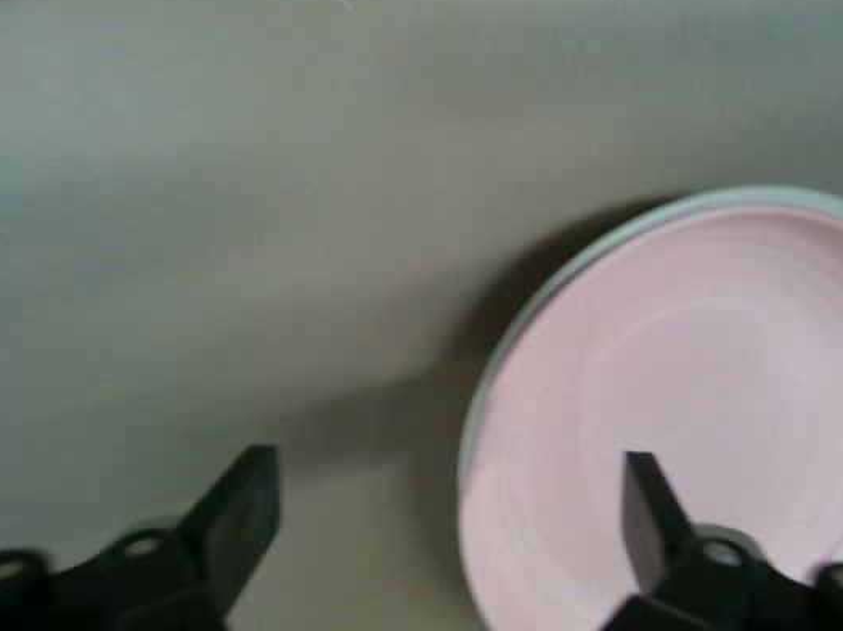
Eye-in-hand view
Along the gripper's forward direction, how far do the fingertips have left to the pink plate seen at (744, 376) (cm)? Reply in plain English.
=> The fingertips would come level with the pink plate seen at (744, 376) after a forward move of 6.2 cm.
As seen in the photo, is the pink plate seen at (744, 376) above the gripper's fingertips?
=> Yes.
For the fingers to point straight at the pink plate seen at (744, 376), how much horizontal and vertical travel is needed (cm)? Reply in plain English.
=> Getting the TCP in line with the pink plate seen at (744, 376) takes 10.2 cm right and 1.2 cm up.
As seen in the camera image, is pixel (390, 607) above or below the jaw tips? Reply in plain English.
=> In the camera image, pixel (390, 607) is below the jaw tips.
